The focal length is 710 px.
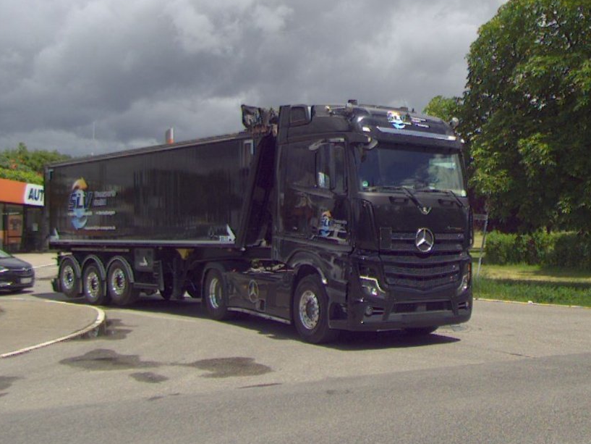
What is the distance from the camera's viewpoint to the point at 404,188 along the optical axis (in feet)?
35.3

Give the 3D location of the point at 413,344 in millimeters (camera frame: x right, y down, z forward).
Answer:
(1750, 1741, 10434)

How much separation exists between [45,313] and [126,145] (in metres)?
4.30

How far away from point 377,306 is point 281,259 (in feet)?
14.0

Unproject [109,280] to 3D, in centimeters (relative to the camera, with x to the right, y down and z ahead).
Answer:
(-442, 136, 1740)

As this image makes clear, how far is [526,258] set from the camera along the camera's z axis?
4252 centimetres

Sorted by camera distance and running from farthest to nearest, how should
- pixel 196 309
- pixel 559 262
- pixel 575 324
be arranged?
pixel 559 262
pixel 196 309
pixel 575 324

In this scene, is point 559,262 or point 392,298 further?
point 559,262

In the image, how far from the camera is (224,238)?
45.8 feet

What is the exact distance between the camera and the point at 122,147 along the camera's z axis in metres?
16.7

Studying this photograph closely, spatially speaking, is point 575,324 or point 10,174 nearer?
point 575,324

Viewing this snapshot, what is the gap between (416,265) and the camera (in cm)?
1089

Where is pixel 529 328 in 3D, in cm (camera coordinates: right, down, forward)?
(412, 180, 1227)

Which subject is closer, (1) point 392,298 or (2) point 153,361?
(2) point 153,361

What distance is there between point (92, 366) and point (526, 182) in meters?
14.6

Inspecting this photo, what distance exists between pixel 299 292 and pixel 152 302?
658 centimetres

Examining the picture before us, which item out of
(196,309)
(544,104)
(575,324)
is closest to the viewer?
(575,324)

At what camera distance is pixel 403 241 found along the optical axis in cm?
1078

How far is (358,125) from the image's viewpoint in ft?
34.5

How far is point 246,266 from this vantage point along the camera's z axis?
13556 millimetres

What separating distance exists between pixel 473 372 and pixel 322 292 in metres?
3.23

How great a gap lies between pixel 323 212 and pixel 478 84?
13470mm

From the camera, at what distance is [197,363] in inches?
351
